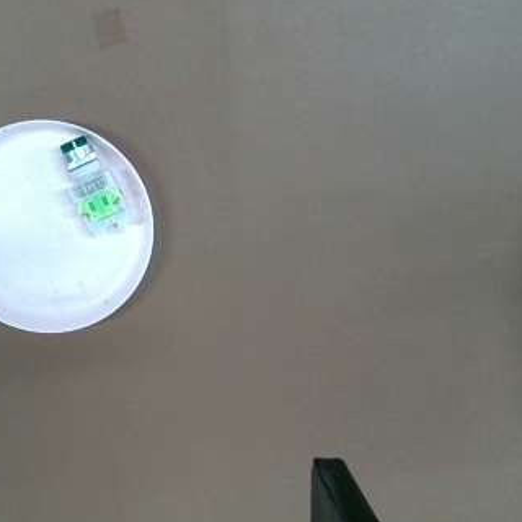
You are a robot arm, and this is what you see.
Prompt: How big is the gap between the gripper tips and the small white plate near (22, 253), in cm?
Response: Estimated at 41.7 cm.

